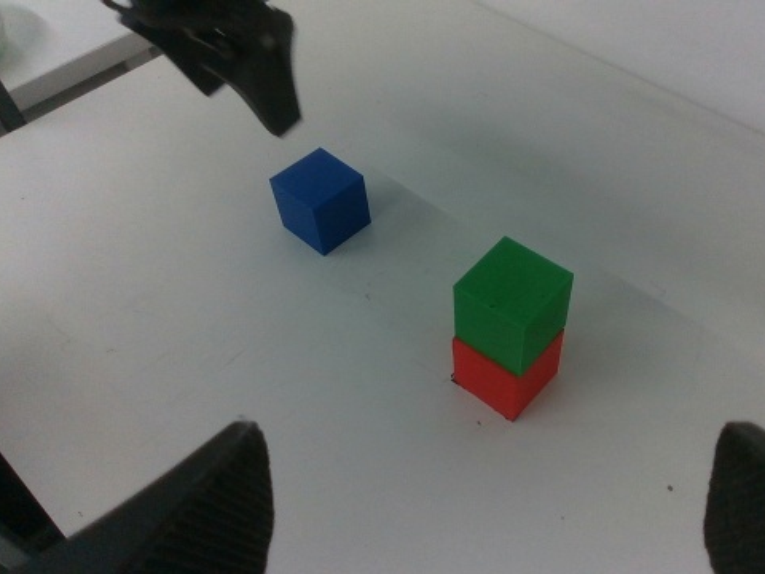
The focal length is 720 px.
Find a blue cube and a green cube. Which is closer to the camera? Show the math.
Blue cube: at (317, 188), depth ~ 53.5 cm
Green cube: at (512, 292), depth ~ 39.9 cm
Compare the depths: 39.9 < 53.5
Closer to the camera: green cube
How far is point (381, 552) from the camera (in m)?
0.42
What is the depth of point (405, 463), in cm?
45.1
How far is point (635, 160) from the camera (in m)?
0.62
